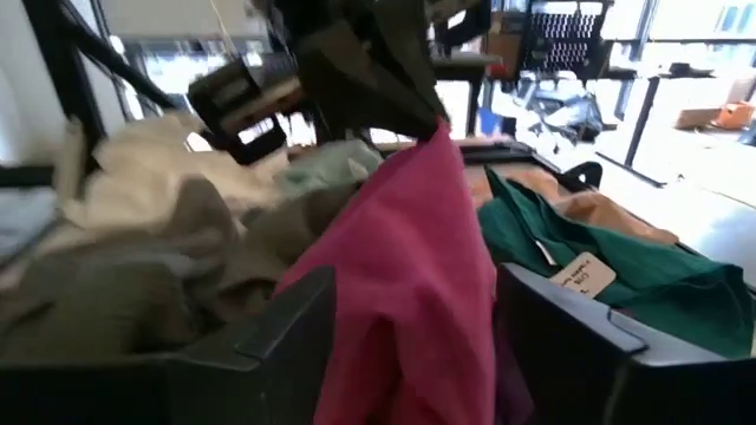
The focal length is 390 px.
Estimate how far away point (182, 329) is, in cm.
27.4
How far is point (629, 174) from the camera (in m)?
3.094
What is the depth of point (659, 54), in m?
3.682
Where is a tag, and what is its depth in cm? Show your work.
Location: (581, 278)
Opposite edges: (571, 262), (598, 294)
Size in the image = √((598 - 571)² + (294 - 262)²) = 42 px
Physical size ≈ 3.1 cm
Distance = focal length · physical size / size in the image = 390 · 3.1 / 42 = 28.8 cm
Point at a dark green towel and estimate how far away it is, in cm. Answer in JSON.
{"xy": [625, 278], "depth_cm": 30.7}
